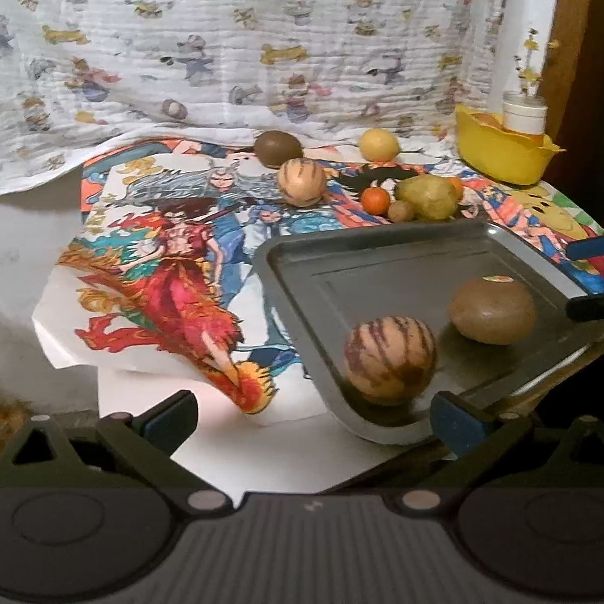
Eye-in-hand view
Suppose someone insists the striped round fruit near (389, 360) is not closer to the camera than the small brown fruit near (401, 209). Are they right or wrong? wrong
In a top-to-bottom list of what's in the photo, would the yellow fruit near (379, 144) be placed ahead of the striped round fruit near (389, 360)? yes
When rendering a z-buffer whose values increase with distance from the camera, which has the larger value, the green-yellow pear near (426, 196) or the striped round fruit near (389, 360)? the green-yellow pear
